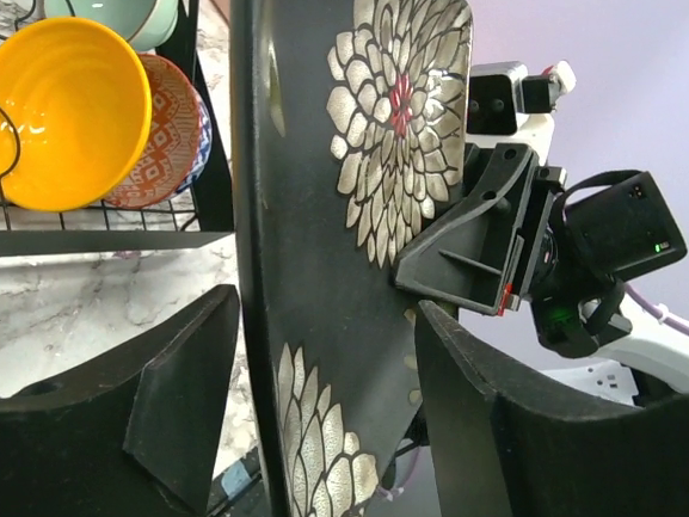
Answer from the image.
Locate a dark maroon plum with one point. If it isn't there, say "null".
null
Tell me the distance between pixel x=110, y=82 and pixel x=290, y=226. Give it in cm. Round it.
24 cm
I'd like to know which is nearer the camera: pixel x=420, y=149 or pixel x=318, y=263.
pixel x=318, y=263
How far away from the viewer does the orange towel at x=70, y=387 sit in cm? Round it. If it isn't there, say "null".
null
